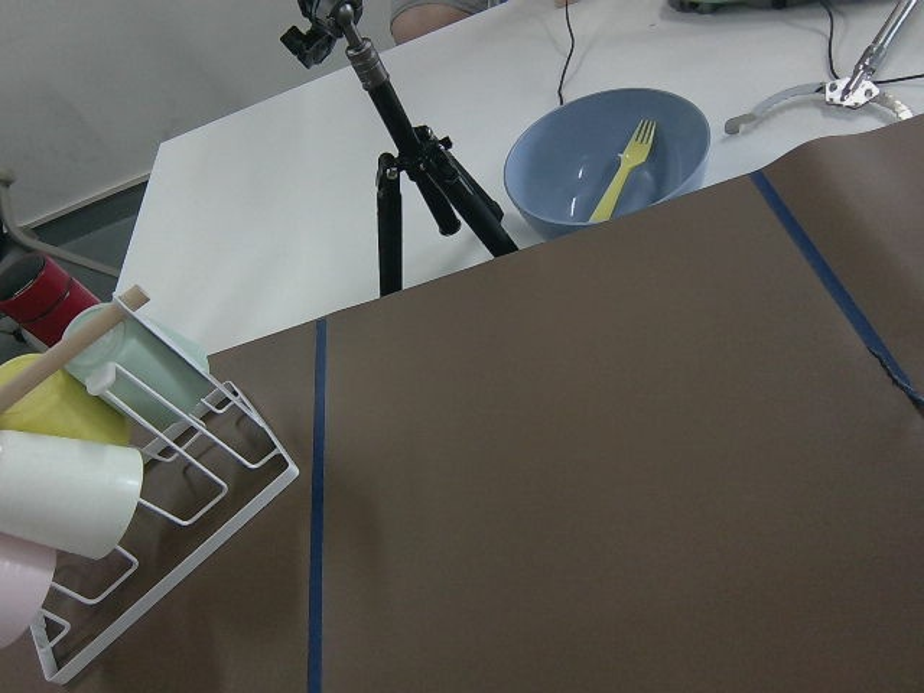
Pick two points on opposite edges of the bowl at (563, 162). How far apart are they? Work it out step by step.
Actual size ≈ 19.3 cm
Edge pixels: (506, 188), (706, 122)
Size in the image = sqrt((706 - 506)^2 + (188 - 122)^2) = 211 px
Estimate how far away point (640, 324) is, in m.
0.499
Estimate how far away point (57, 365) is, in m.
0.423
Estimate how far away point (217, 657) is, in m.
0.454
